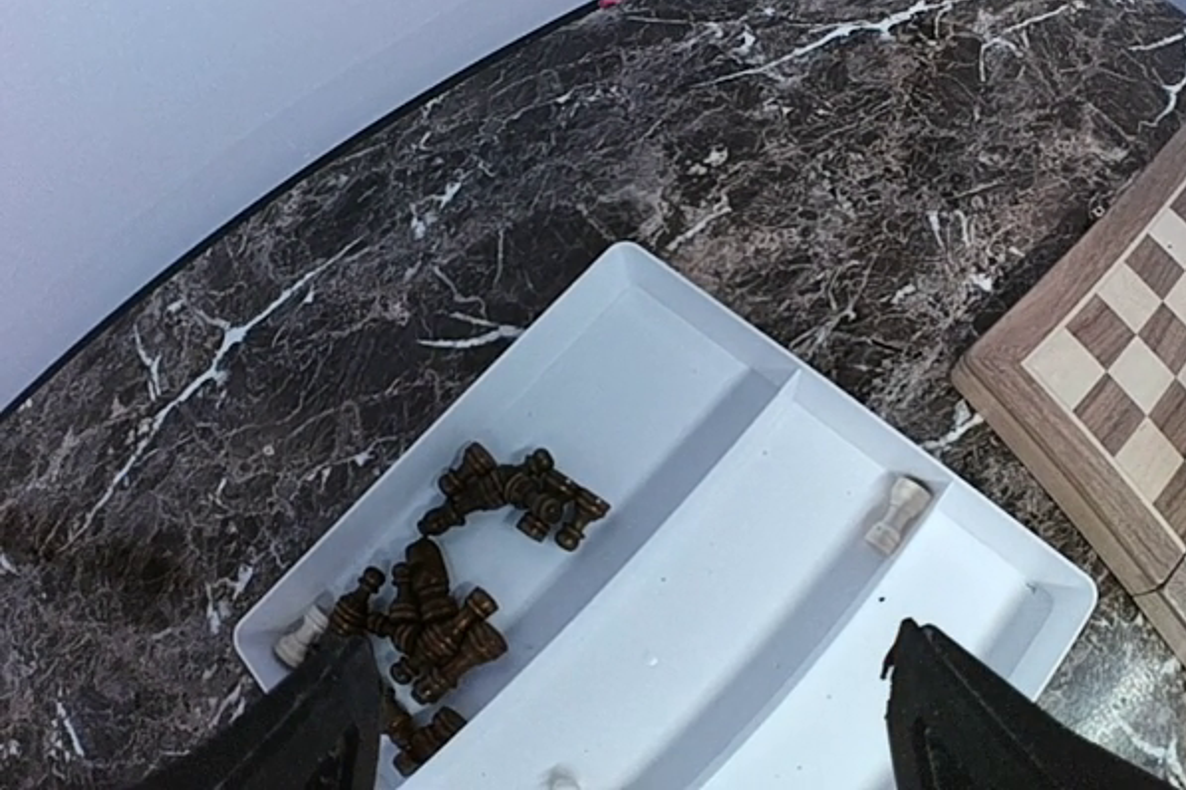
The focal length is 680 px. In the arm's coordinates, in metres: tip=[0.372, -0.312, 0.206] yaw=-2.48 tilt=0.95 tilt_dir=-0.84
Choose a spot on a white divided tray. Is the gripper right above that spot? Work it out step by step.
White divided tray: at (700, 650)
Where the gripper would land: (684, 675)
Offset right in the image ≈ 0.007 m
Offset up in the image ≈ 0.011 m
Image right, in the arm's axes = (cos(yaw), sin(yaw)) = (cos(-2.48), sin(-2.48)) = (-0.789, -0.614)
Image up, in the arm's axes = (-sin(yaw), cos(yaw)) = (0.614, -0.789)
Move = offset right × image right + offset up × image up = 0.007 × (-0.789, -0.614) + 0.011 × (0.614, -0.789) = (0.001, -0.013) m
Target = tip + move = (0.372, -0.312) + (0.001, -0.013) = (0.373, -0.325) m
Distance to move = √(0.001² + (-0.013)²) = 0.013 m
Lined up (within 0.02 m)? 0.013 < 0.02, so yes
